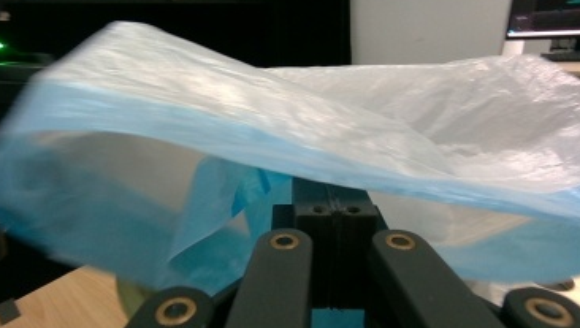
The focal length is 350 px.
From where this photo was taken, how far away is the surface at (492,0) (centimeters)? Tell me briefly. Relative to the camera, the surface at (492,0) sits at a depth of 145.9 cm.
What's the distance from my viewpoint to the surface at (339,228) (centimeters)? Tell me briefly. The camera is separated from the surface at (339,228) by 8.2 cm.
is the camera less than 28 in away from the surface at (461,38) No.
